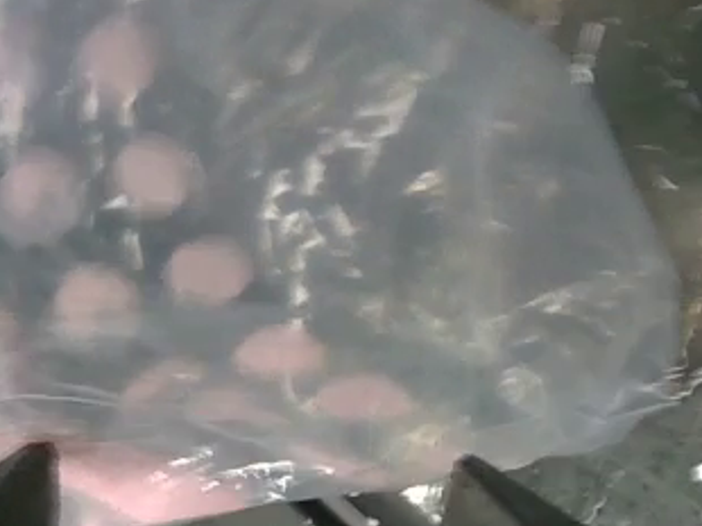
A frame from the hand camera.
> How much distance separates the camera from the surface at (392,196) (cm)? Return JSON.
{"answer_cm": 26}
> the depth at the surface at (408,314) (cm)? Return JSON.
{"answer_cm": 27}
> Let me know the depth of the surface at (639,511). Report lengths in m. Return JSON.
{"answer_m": 0.23}
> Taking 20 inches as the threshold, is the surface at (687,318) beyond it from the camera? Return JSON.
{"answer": false}
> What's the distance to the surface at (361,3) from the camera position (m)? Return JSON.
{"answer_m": 0.27}
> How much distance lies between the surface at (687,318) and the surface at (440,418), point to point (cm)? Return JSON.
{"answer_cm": 8}
